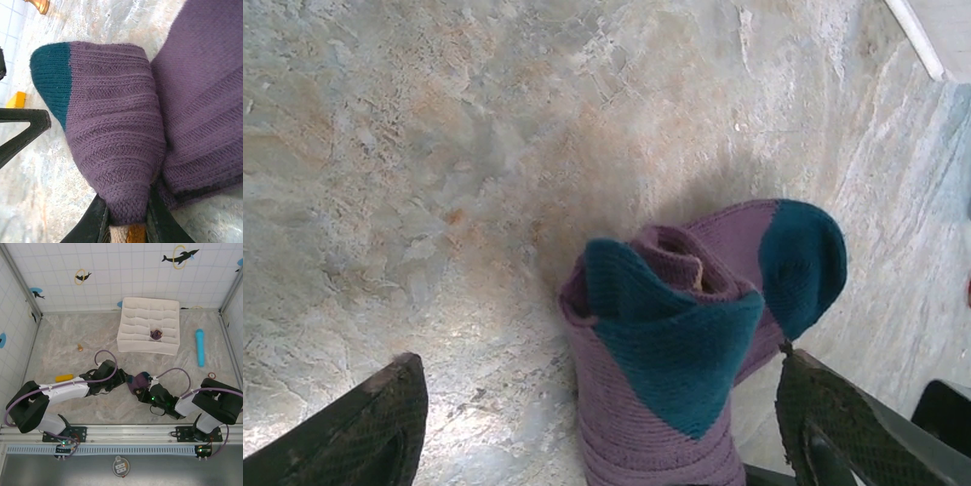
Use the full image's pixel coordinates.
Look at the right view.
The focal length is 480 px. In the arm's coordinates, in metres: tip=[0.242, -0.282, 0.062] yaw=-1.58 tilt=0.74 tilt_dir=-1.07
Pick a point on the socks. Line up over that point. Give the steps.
Socks: pixel (661, 373)
Spot straight below the gripper: (484, 307)
Error right in the picture ≈ 0.027 m
Error up in the picture ≈ -0.012 m
Picture right, in the arm's axes = (cos(yaw), sin(yaw)) = (cos(-1.58), sin(-1.58)) = (-0.009, -1.000)
Picture up, in the arm's axes = (-sin(yaw), cos(yaw)) = (1.000, -0.009)
Move = error right × picture right + error up × picture up = 0.027 × (-0.009, -1.000) + (-0.012) × (1.000, -0.009) = (-0.012, -0.027) m
Target = tip + move = (0.242, -0.282) + (-0.012, -0.027) = (0.230, -0.309) m
Length of the move = √((-0.012)² + (-0.027)²) = 0.030 m
Lined up before the move (within 0.02 m)? 0.030 ≥ 0.02, so no
